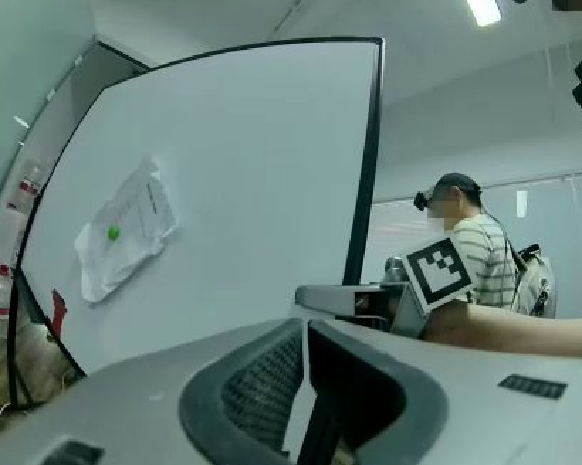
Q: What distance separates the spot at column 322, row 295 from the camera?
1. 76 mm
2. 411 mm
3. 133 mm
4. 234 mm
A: 4. 234 mm
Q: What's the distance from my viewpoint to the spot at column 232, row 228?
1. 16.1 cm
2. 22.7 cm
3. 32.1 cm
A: 3. 32.1 cm
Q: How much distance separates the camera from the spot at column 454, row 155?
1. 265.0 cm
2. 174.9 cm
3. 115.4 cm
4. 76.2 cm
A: 2. 174.9 cm
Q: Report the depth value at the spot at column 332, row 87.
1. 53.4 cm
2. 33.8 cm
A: 2. 33.8 cm
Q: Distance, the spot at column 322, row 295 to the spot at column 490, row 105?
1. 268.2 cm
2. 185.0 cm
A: 1. 268.2 cm
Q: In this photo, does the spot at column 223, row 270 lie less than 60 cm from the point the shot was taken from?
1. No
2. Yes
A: 2. Yes
